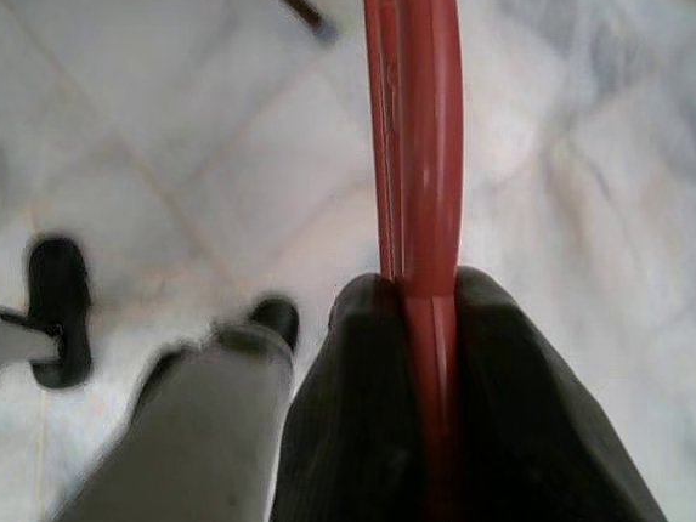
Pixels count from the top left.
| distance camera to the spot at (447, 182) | 7 centimetres. |
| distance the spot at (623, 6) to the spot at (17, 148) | 80 centimetres. |
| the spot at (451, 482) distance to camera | 6 centimetres. |
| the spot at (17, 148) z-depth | 60 centimetres. |
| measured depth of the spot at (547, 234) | 66 centimetres. |
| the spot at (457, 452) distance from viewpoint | 6 centimetres. |
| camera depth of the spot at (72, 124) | 60 centimetres. |
